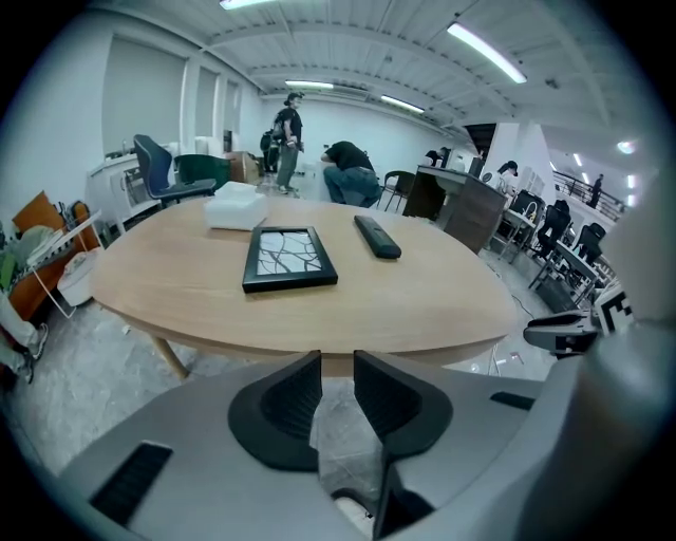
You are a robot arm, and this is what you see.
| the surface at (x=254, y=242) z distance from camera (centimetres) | 22.4 |
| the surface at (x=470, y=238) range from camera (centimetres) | 101.2 |
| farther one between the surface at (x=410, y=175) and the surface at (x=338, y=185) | surface at (x=410, y=175) |
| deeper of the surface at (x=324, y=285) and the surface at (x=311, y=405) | surface at (x=324, y=285) |
